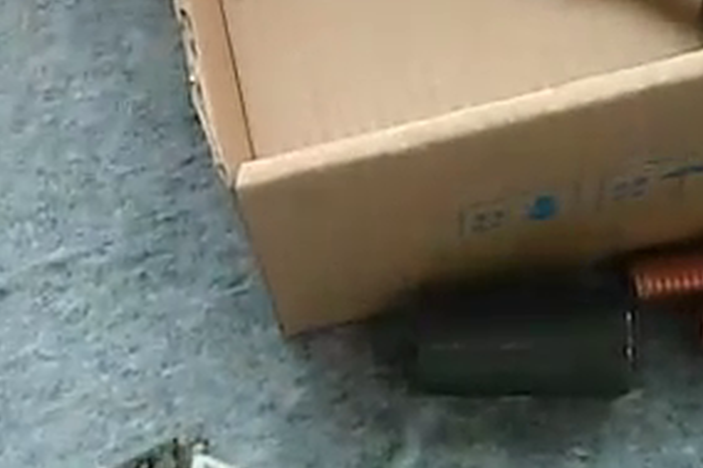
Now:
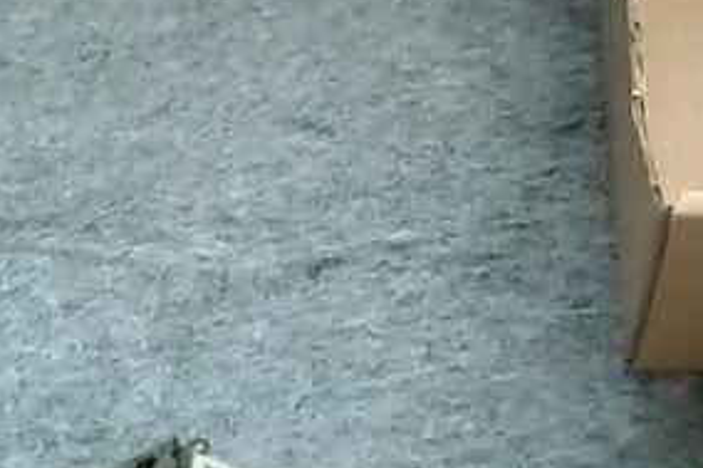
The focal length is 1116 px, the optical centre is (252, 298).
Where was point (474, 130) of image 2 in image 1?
[114, 135]
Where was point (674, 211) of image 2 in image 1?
[237, 184]
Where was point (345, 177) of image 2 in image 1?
out of view
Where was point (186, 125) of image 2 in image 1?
out of view
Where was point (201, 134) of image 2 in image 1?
out of view
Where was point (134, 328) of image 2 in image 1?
out of view
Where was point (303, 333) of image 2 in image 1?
out of view
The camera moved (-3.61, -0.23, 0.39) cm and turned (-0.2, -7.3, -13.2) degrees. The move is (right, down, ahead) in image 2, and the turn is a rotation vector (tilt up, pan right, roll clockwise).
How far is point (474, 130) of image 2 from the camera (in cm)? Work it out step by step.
In image 1: (114, 135)
Lens distortion: small
Without the rotation = (114, 135) rotated by (0.2, 7.3, 13.2) degrees = (297, 121)
Parallax in x = 297 − 474 = -177 px
Pixels from centre = 297 − 252 = 45 px
Depth = (focal length × move right − pixels from centre × move ahead) / parallax = (1116 × (-3.61) − 45 × 0.39) / (-177) = (-4028.76 − 17.55) / (-177) = -4046.31 / (-177) = 22.9 cm
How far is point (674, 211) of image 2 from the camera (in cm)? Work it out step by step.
In image 1: (237, 184)
Lens distortion: small
Without the rotation = (237, 184) rotated by (0.2, 7.3, 13.2) degrees = (406, 195)
Parallax in x = 406 − 674 = -268 px
Pixels from centre = 406 − 252 = 154 px
Depth = (focal length × move right − pixels from centre × move ahead) / parallax = (1116 × (-3.61) − 154 × 0.39) / (-268) = (-4028.76 − 60.06) / (-268) = -4088.82 / (-268) = 15.3 cm
